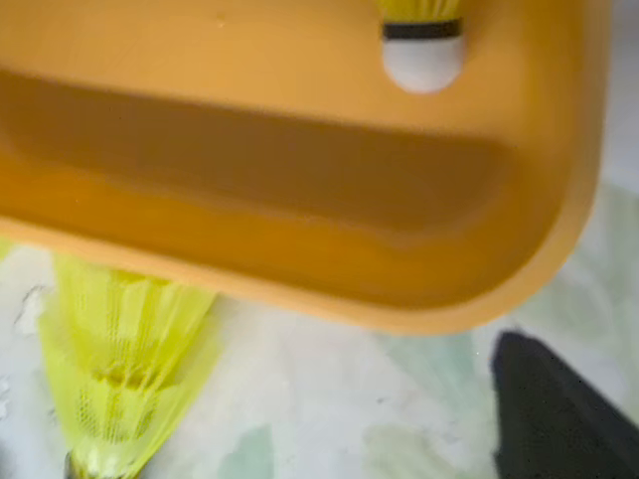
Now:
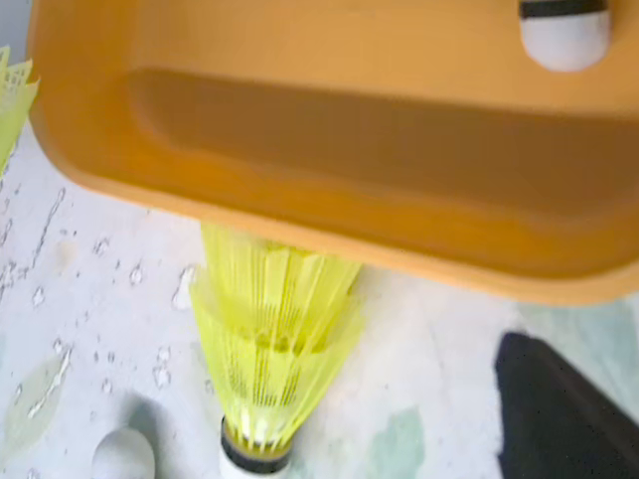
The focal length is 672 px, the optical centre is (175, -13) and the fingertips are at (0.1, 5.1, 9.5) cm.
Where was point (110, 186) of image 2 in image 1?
out of view
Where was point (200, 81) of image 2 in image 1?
[53, 88]
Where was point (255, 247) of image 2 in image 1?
[112, 279]
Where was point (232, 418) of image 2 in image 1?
[79, 454]
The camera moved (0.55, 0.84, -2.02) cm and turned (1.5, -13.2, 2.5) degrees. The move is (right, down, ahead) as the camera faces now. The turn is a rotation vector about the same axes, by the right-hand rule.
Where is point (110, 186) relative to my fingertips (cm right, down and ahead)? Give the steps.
Match in image 1: out of view, so can't triangulate
Depth by eye: about 25.2 cm
Right of the camera: about -2.4 cm
Down from the camera: about 6.9 cm
From the fingertips = (right, down, depth) - fingertips = (-2.4, 6.9, 25.2) - (0.1, 5.1, 9.5) = (-2.5, 1.8, 15.7) cm
Between the fingers? no
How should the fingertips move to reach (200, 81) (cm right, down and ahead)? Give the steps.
Match in image 1: (53, 88)
Lens distortion: small
With the camera's turn undone = (53, 88) rotated by (-1.5, 13.2, -2.5) degrees = (214, 106)
Disparity in y = 106 - 81 = 25 px
Pixels from centre = 106 - (-13) = 119 px
Depth = (focal length * move down - pixels from centre * move ahead) / disparity = (672 * 0.84 - 119 * (-2.02)) / 25 = (564.48 - (-240.38)) / 25 = 804.86 / 25 = 32.2 cm
Right of the camera: about 1.2 cm
Down from the camera: about 4.2 cm
From the fingertips = (right, down, depth) - fingertips = (1.2, 4.2, 32.2) - (0.1, 5.1, 9.5) = (1.1, -0.9, 22.7) cm
Between the fingers? no
